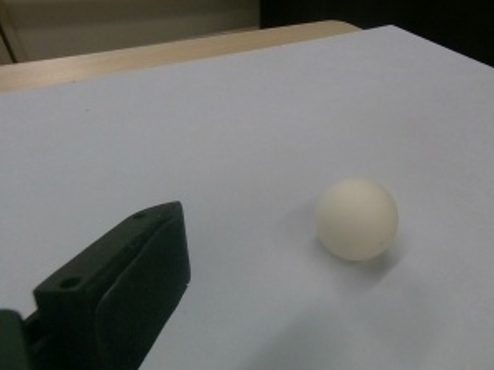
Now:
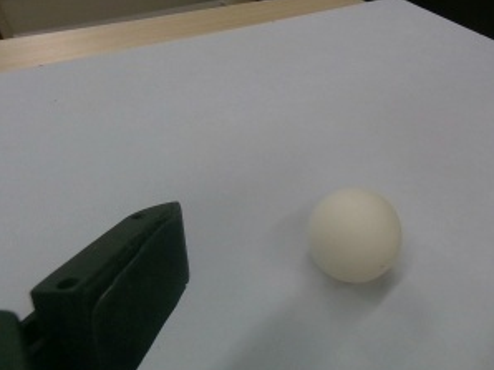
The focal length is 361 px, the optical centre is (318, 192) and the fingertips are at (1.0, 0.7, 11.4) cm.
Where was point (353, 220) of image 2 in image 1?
[356, 202]
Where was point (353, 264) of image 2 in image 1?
[357, 241]
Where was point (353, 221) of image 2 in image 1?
[356, 203]
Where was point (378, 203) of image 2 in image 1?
[379, 190]
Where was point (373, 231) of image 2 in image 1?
[374, 212]
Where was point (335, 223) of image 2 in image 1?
[340, 205]
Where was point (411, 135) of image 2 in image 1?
[408, 142]
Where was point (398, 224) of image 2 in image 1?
[395, 210]
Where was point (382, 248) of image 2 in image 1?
[381, 228]
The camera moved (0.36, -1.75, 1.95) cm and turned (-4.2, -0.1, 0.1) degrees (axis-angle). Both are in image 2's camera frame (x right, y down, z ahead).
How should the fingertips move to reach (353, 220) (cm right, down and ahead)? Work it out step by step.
Match in image 1: (356, 202)
Lens distortion: small
With the camera's turn undone = (356, 202) rotated by (4.2, 0.1, -0.1) degrees = (357, 175)
Disparity in y = 175 − 220 = -45 px
Pixels from centre = 175 − 192 = -17 px
Depth = (focal length × move down − pixels from centre × move ahead) / disparity = (361 × (-1.75) − (-17) × 1.95) / (-45) = (-631.75 − (-33.15)) / (-45) = -598.6 / (-45) = 13.3 cm
Right of the camera = (x − centre x) × depth / focal length = (353 − 318) × 13.3 / 361 = 1.3 cm
Down from the camera = (y − centre y) × depth / focal length = (220 − 192) × 13.3 / 361 = 1.0 cm
From the fingertips = (right, down, depth) − fingertips = (1.3, 1.0, 13.3) − (1.0, 0.7, 11.4) = (0.3, 0.3, 1.9) cm
If I closed now, would that point be between the fingertips? no
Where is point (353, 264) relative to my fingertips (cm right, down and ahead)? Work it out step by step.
Match in image 1: (357, 241)
Lens distortion: small
With the camera's turn undone = (357, 241) rotated by (4.2, 0.1, -0.1) degrees = (357, 214)
Disparity in y = 214 − 264 = -50 px
Pixels from centre = 214 − 192 = 22 px
Depth = (focal length × move down − pixels from centre × move ahead) / disparity = (361 × (-1.75) − 22 × 1.95) / (-50) = (-631.75 − 42.9) / (-50) = -674.65 / (-50) = 13.5 cm
Right of the camera = (x − centre x) × depth / focal length = (353 − 318) × 13.5 / 361 = 1.3 cm
Down from the camera = (y − centre y) × depth / focal length = (264 − 192) × 13.5 / 361 = 2.7 cm
From the fingertips = (right, down, depth) − fingertips = (1.3, 2.7, 13.5) − (1.0, 0.7, 11.4) = (0.3, 2.0, 2.1) cm
If I closed now, would that point be between the fingertips? no
